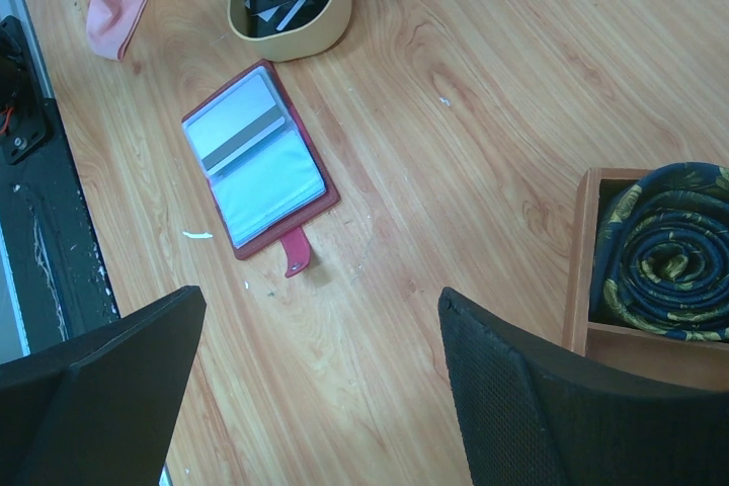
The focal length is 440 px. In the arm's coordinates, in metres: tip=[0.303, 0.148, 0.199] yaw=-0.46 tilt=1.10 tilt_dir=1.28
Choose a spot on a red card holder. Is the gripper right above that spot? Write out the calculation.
Red card holder: at (285, 232)
Where the gripper would land: (407, 314)
Offset right in the picture ≈ -0.099 m
Offset up in the picture ≈ 0.068 m
Picture right, in the arm's axes = (cos(yaw), sin(yaw)) = (cos(-0.46), sin(-0.46)) = (0.896, -0.444)
Picture up, in the arm's axes = (-sin(yaw), cos(yaw)) = (0.444, 0.896)
Move = offset right × picture right + offset up × picture up = -0.099 × (0.896, -0.444) + 0.068 × (0.444, 0.896) = (-0.059, 0.105) m
New position = tip + move = (0.303, 0.148) + (-0.059, 0.105) = (0.244, 0.253) m
Distance to move = √((-0.059)² + 0.105²) = 0.120 m
Lined up (within 0.02 m)? 0.120 ≥ 0.02, so no
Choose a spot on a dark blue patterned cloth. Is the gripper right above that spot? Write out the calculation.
Dark blue patterned cloth: at (678, 280)
Where the gripper would land: (407, 314)
Offset right in the picture ≈ 0.154 m
Offset up in the picture ≈ 0.014 m
Picture right, in the arm's axes = (cos(yaw), sin(yaw)) = (cos(-0.46), sin(-0.46)) = (0.896, -0.444)
Picture up, in the arm's axes = (-sin(yaw), cos(yaw)) = (0.444, 0.896)
Move = offset right × picture right + offset up × picture up = 0.154 × (0.896, -0.444) + 0.014 × (0.444, 0.896) = (0.144, -0.056) m
New position = tip + move = (0.303, 0.148) + (0.144, -0.056) = (0.447, 0.092) m
Distance to move = √(0.144² + (-0.056)²) = 0.155 m
Lined up (within 0.02 m)? 0.155 ≥ 0.02, so no
